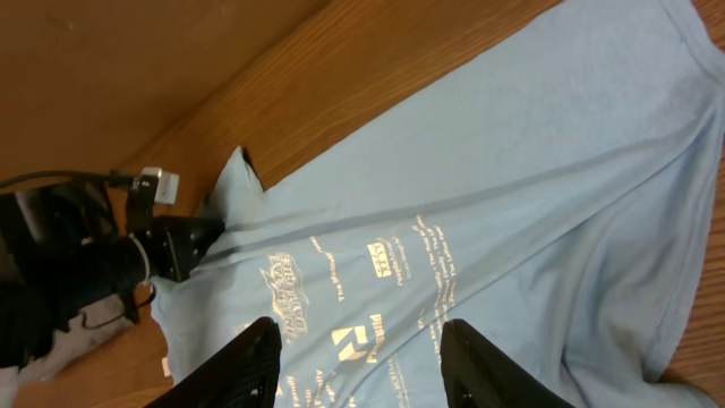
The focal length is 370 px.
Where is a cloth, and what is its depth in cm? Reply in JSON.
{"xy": [504, 211], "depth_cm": 34.5}
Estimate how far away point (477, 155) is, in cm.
36.1
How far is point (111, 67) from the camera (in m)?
0.43
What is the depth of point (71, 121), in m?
0.49
